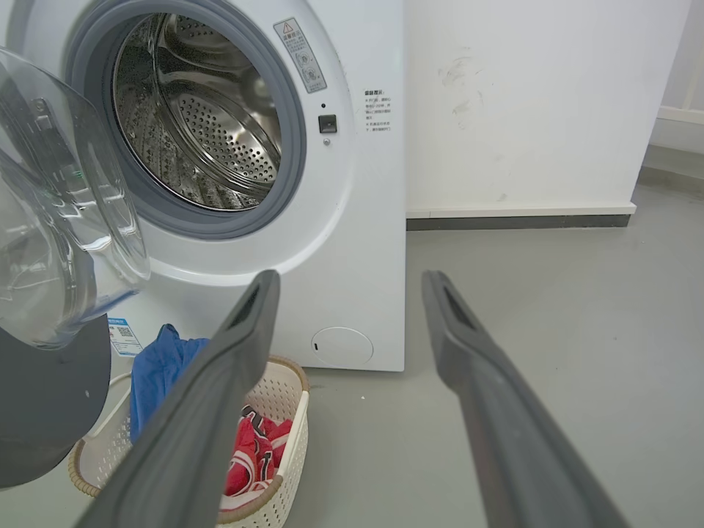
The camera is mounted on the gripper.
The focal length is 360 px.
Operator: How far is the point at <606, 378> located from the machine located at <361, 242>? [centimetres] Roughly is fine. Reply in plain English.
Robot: About 54 cm apart.
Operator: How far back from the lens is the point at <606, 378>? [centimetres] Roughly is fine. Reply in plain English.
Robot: Somewhere near 68 cm.
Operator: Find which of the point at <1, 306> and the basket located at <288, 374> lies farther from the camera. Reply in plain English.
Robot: I'd go with the basket located at <288, 374>.
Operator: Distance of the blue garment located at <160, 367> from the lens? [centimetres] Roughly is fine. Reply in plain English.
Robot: That's 58 cm.
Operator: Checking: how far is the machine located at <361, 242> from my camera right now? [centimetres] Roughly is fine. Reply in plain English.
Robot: Its depth is about 53 cm.
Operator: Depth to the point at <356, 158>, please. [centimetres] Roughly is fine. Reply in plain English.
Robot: Close to 46 cm.
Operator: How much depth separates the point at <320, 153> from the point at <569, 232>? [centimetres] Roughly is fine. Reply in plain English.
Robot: About 61 cm.
